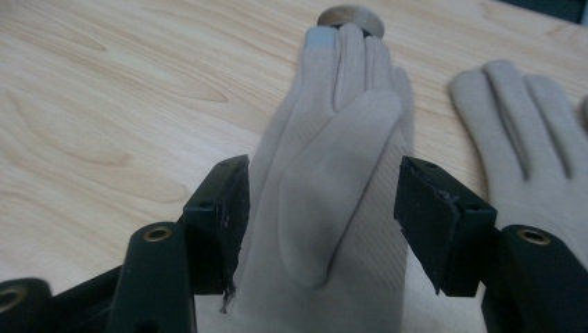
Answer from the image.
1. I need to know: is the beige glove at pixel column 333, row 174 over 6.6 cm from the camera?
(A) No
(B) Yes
(B)
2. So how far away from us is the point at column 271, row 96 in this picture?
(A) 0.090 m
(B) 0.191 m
(B)
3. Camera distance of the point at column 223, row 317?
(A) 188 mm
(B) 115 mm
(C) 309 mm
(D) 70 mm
(B)
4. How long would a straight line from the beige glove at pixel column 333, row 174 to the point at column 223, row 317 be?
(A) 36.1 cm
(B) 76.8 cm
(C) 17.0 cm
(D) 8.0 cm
(D)
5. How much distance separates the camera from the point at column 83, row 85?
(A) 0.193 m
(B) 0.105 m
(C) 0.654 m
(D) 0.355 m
(A)
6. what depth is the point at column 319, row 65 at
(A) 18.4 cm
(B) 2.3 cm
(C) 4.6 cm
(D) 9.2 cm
(A)
